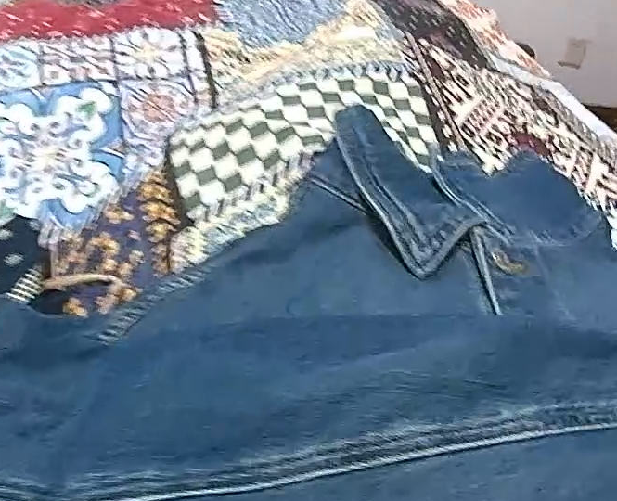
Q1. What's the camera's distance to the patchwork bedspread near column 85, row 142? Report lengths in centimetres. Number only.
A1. 44.6

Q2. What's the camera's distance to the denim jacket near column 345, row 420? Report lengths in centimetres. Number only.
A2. 21.2

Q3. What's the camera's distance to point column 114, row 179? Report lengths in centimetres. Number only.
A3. 43.1

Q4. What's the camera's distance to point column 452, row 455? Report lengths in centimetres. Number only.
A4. 20.5

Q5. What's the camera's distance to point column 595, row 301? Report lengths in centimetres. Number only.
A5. 27.3

